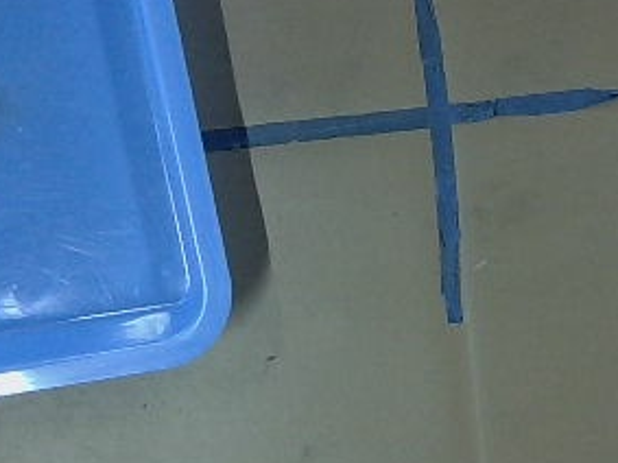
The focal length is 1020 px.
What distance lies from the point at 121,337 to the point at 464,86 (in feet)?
0.658

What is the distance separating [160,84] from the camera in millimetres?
453

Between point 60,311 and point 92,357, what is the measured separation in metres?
0.037

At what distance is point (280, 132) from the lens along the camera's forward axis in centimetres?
48.2

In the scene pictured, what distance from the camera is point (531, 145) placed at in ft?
1.550

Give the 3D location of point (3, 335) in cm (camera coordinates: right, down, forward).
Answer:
(-14.7, 5.0, 51.3)

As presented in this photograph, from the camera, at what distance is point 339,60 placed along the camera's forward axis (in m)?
0.473

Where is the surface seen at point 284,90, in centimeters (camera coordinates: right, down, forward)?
(-1.1, -6.6, 47.8)

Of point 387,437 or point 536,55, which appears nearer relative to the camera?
point 536,55

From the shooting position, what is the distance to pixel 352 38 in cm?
47.1

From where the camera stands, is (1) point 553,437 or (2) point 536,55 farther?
(1) point 553,437

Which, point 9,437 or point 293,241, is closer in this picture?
point 293,241

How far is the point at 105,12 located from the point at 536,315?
0.247 m

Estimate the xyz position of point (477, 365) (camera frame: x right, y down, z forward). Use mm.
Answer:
(83, 66, 496)

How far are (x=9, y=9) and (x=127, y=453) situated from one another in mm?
220

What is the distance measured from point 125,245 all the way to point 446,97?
16.8 cm

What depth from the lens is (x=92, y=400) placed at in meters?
0.517

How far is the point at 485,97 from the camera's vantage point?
470 mm

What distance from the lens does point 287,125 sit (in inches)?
18.94

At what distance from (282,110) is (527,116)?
11.5cm

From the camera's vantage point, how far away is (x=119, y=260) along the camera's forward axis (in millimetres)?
500
